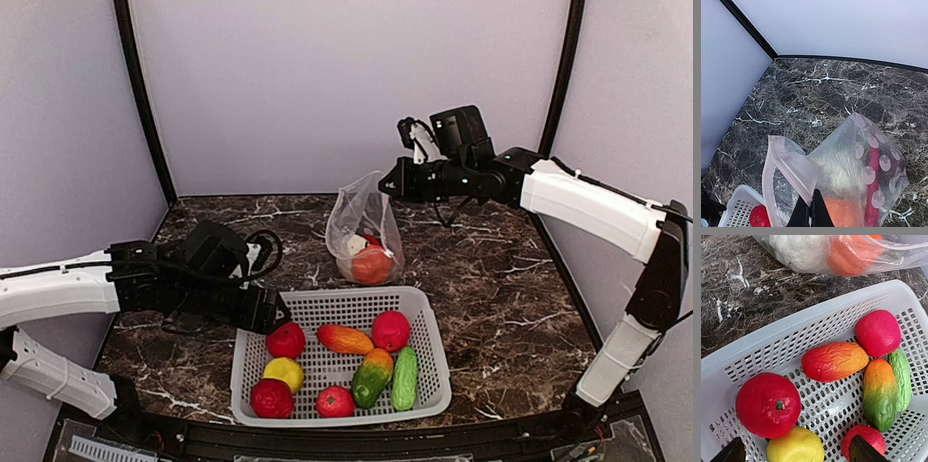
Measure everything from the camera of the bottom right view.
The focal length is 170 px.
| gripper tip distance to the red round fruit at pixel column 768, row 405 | 0.073 meters. |
